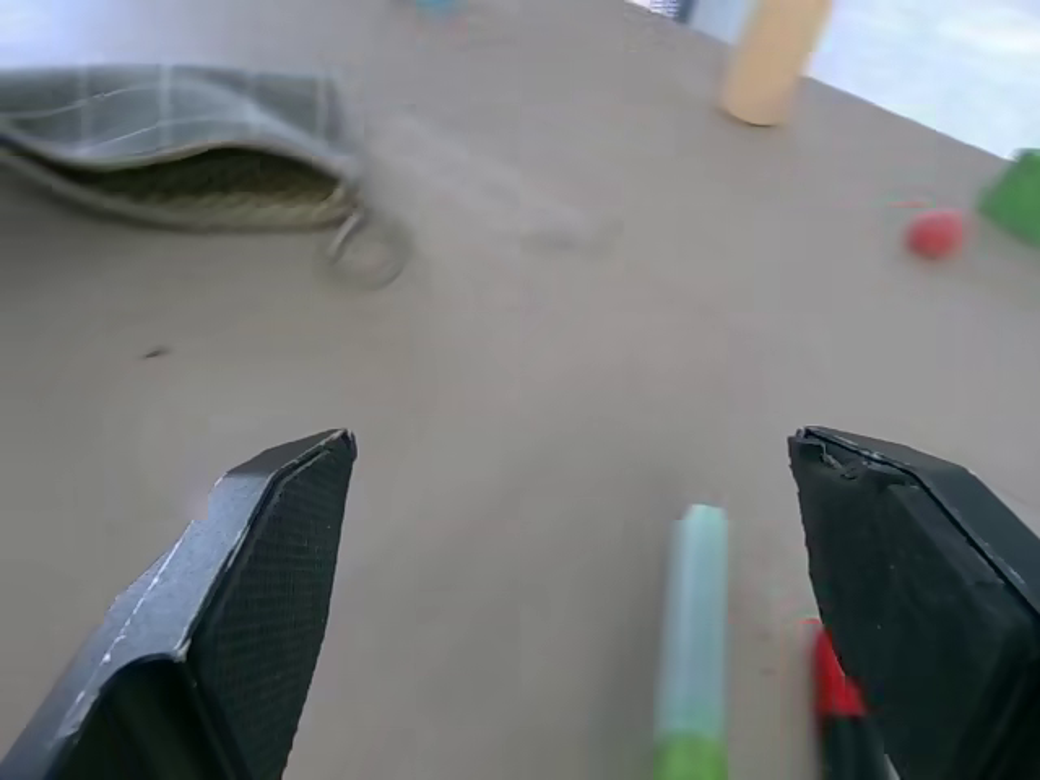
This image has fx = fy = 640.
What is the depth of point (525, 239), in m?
0.382
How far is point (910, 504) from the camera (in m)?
0.070
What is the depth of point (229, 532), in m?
0.066
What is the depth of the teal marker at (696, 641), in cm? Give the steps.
True span ~ 2.0 cm
Opposite edges: (662, 641), (725, 641)
Span in the image = 725 - 662 = 63 px
Depth = focal length * true span / span in the image = 640 * 2.0 / 63 = 20.3 cm
